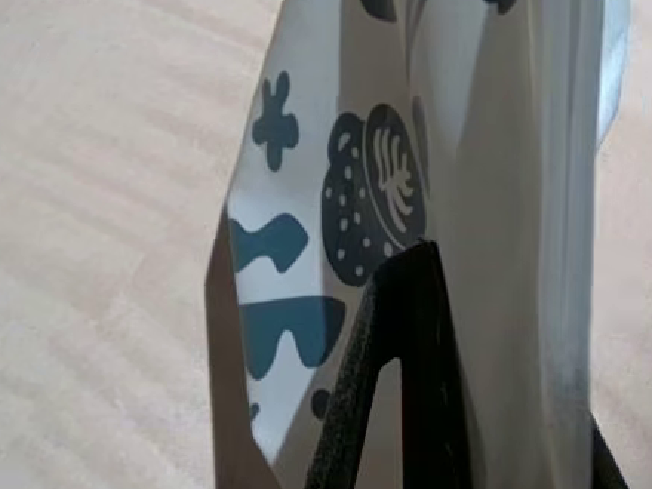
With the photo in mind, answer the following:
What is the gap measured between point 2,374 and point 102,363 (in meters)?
0.02

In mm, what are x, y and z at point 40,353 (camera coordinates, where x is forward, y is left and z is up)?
(186, 55, -21)

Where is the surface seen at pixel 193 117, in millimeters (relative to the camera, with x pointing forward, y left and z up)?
(214, 29, 27)

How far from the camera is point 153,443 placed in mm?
183

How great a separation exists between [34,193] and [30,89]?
0.080 feet

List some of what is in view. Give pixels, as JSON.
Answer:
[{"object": "bag", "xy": [448, 134]}]

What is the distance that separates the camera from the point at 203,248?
0.20m

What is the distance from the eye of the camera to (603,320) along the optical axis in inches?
8.47

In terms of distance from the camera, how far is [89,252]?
19.6 cm

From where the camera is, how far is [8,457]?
17.7 centimetres

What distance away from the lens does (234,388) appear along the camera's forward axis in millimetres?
191

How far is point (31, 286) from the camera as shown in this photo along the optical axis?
0.19 metres

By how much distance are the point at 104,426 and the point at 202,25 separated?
0.09m

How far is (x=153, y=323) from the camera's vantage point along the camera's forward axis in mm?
193
